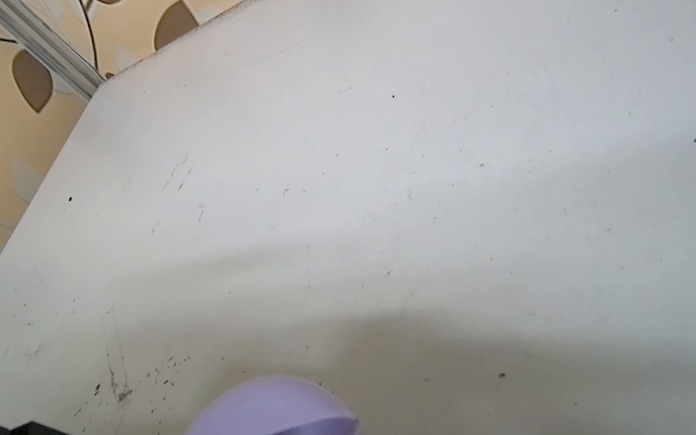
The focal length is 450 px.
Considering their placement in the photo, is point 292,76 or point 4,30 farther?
point 4,30

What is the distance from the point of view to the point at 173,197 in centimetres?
37.9

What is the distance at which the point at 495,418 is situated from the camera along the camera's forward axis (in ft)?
0.562

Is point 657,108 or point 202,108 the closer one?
point 657,108

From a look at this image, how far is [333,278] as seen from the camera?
9.57 inches

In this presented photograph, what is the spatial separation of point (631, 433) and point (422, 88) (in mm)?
203

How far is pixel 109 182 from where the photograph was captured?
0.468 meters

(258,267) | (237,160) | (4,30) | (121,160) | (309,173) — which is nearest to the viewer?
(258,267)

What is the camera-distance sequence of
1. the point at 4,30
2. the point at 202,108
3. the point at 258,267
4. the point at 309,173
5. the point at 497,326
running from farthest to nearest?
the point at 4,30 → the point at 202,108 → the point at 309,173 → the point at 258,267 → the point at 497,326

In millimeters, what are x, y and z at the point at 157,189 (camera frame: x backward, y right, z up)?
(-401, -173, 24)

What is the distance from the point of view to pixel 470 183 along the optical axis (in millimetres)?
233

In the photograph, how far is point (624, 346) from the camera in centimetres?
16.4

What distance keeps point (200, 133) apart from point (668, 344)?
1.224 feet

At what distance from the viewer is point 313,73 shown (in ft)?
1.210

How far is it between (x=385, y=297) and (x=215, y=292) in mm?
122

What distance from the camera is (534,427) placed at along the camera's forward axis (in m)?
0.164

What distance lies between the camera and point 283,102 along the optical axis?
37.1 centimetres

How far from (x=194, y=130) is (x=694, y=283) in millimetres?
385

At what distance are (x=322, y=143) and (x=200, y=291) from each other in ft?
0.406

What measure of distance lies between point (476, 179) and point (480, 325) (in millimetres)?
72

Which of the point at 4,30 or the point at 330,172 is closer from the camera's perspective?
the point at 330,172

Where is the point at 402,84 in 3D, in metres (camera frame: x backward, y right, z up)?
(-0.303, 0.035, 0.082)

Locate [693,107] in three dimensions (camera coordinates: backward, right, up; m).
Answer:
(-0.198, 0.141, 0.042)
